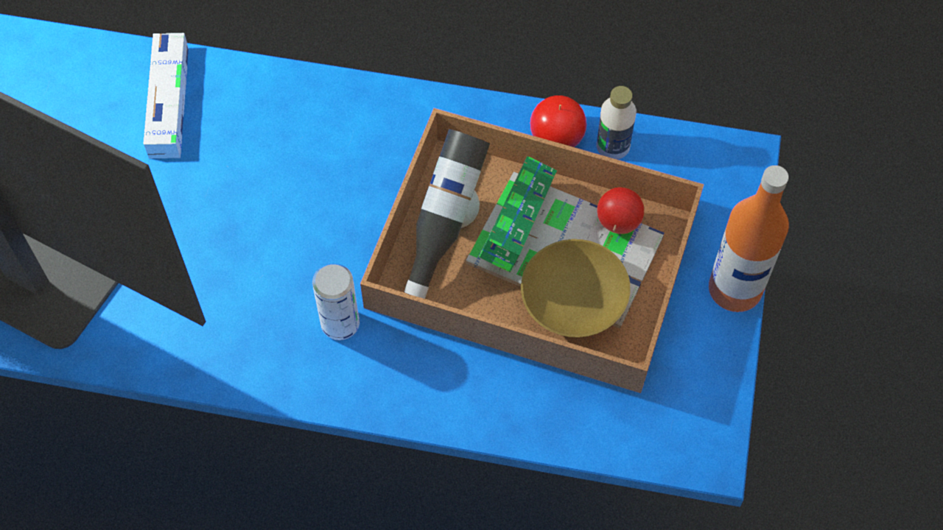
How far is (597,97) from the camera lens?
2.959 meters

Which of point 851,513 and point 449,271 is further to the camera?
point 851,513

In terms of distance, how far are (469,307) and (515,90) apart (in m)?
1.036

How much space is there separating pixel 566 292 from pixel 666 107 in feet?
3.389

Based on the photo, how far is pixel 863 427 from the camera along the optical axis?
8.614 feet

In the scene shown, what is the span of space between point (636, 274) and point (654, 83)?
1.028m

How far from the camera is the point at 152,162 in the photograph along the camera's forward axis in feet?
7.000

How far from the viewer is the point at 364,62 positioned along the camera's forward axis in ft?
9.834

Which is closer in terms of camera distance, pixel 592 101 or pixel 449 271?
pixel 449 271

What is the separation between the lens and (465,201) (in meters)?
1.980

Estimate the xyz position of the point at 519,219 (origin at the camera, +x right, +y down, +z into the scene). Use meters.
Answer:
(0.066, -0.062, 1.984)

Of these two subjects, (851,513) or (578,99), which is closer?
(851,513)

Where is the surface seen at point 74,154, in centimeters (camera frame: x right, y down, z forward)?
(-43.2, -12.0, 158.1)

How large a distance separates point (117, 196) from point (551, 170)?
679mm

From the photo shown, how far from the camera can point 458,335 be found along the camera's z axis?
1.997m

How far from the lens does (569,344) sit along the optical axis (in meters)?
1.916

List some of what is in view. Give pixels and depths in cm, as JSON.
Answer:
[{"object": "bowl", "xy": [575, 288], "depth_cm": 201.7}, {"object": "box", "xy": [166, 96], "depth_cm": 214.0}]

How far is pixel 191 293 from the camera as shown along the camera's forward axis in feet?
5.803
